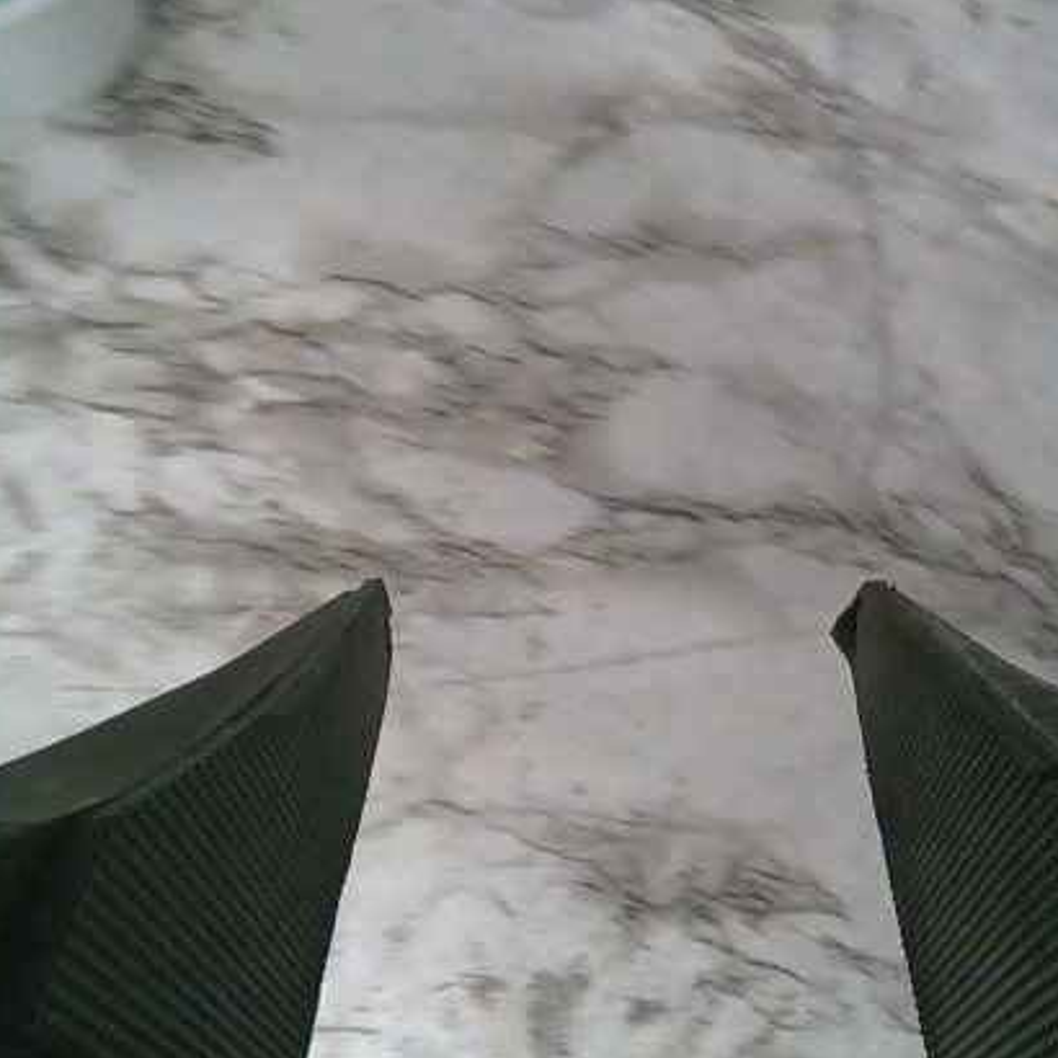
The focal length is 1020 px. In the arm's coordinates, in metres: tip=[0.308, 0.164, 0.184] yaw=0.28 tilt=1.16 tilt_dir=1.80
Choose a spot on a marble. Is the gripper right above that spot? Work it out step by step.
Marble: at (723, 295)
Spot straight below the gripper: (546, 707)
Gap right in the image: about 0.058 m
Gap up in the image: about 0.140 m
Image right, in the arm's axes = (cos(yaw), sin(yaw)) = (cos(0.28), sin(0.28)) = (0.961, 0.276)
Image up, in the arm's axes = (-sin(yaw), cos(yaw)) = (-0.276, 0.961)
Move = gap right * image right + gap up * image up = 0.058 * (0.961, 0.276) + 0.140 * (-0.276, 0.961) = (0.017, 0.151) m
Goal = tip + move = (0.308, 0.164) + (0.017, 0.151) = (0.325, 0.315) m
Distance to move = sqrt(0.017^2 + 0.151^2) = 0.152 m
Lined up (within 0.02 m)? 0.152 >= 0.02, so no
